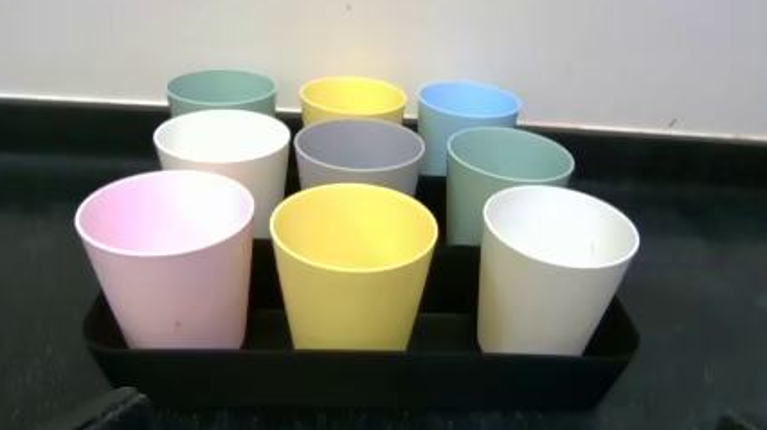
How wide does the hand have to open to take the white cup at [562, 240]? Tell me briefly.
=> About 6.2cm, judging by the image.
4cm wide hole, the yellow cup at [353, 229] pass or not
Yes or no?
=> No.
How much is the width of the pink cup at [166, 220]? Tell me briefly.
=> 6.3cm, roughly.
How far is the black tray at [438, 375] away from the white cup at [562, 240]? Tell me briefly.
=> roughly 9.4cm
